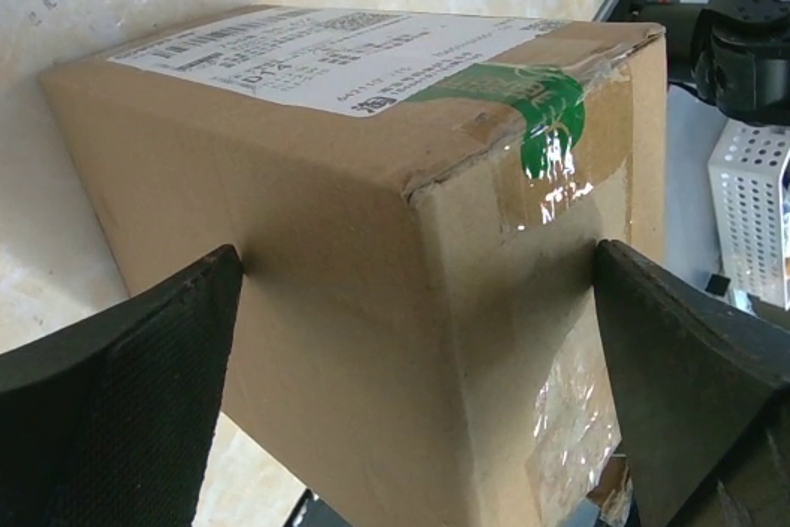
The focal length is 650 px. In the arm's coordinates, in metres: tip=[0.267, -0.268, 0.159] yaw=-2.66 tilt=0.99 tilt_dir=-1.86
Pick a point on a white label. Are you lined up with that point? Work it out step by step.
White label: pixel (331, 60)
Where the gripper would land if lowered straight down: (419, 257)
Gap right in the picture ≈ 0.006 m, after correcting for the viewing angle (in raw pixels, the point is left of the landing spot)
Gap up in the picture ≈ 0.043 m
Picture right, in the arm's axes = (cos(yaw), sin(yaw)) = (cos(-2.66), sin(-2.66)) = (-0.886, -0.463)
Picture up, in the arm's axes = (-sin(yaw), cos(yaw)) = (0.463, -0.886)
Move = gap right * picture right + gap up * picture up = 0.006 * (-0.886, -0.463) + 0.043 * (0.463, -0.886) = (0.015, -0.041) m
New position = tip + move = (0.267, -0.268) + (0.015, -0.041) = (0.282, -0.309) m
Length of the move = sqrt(0.015^2 + (-0.041)^2) = 0.044 m
Lined up (within 0.02 m)? 0.044 >= 0.02, so no
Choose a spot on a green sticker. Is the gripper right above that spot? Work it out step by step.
Green sticker: pixel (537, 90)
Where the gripper would land if lowered straight down: (419, 257)
Gap right in the picture ≈ 0.005 m
Gap up in the picture ≈ 0.040 m
Picture right, in the arm's axes = (cos(yaw), sin(yaw)) = (cos(-2.66), sin(-2.66)) = (-0.886, -0.463)
Picture up, in the arm's axes = (-sin(yaw), cos(yaw)) = (0.463, -0.886)
Move = gap right * picture right + gap up * picture up = 0.005 * (-0.886, -0.463) + 0.040 * (0.463, -0.886) = (0.014, -0.038) m
New position = tip + move = (0.267, -0.268) + (0.014, -0.038) = (0.281, -0.306) m
Length of the move = sqrt(0.014^2 + (-0.038)^2) = 0.040 m
Lined up (within 0.02 m)? 0.040 >= 0.02, so no
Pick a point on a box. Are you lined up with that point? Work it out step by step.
Box: pixel (415, 154)
Where the gripper would land if lowered straight down: (419, 257)
Gap right in the picture ≈ -0.025 m
Gap up in the picture ≈ 0.031 m
Picture right, in the arm's axes = (cos(yaw), sin(yaw)) = (cos(-2.66), sin(-2.66)) = (-0.886, -0.463)
Picture up, in the arm's axes = (-sin(yaw), cos(yaw)) = (0.463, -0.886)
Move = gap right * picture right + gap up * picture up = -0.025 * (-0.886, -0.463) + 0.031 * (0.463, -0.886) = (0.037, -0.016) m
New position = tip + move = (0.267, -0.268) + (0.037, -0.016) = (0.304, -0.284) m
Length of the move = sqrt(0.037^2 + (-0.016)^2) = 0.040 m
Lined up (within 0.02 m)? 0.040 >= 0.02, so no
